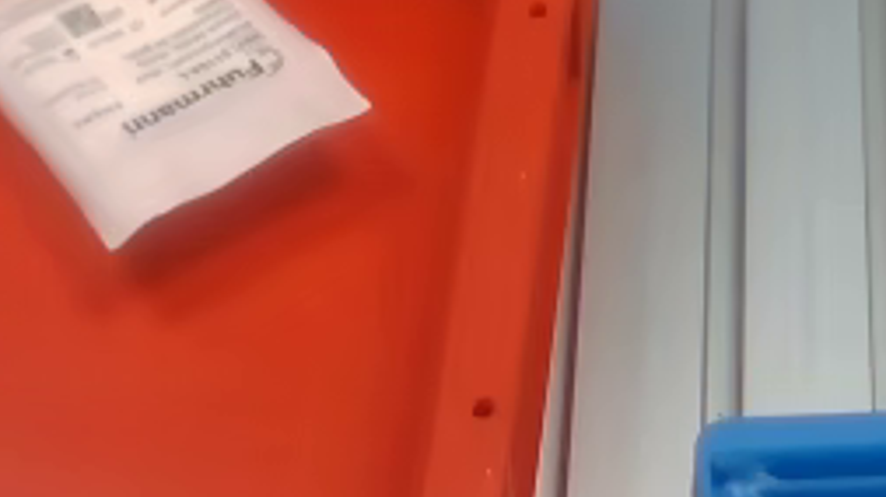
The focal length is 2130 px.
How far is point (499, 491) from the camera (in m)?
0.39
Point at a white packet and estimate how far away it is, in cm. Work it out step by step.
Pixel: (141, 64)
Edges: (23, 132), (263, 0)
Apparent span = √((263 - 23)² + (132 - 0)²) = 274 px
Real span ≈ 6.5 cm
Depth = focal length · real span / apparent span = 2130 · 6.5 / 274 = 50.5 cm
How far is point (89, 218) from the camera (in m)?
0.52
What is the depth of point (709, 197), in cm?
53.5
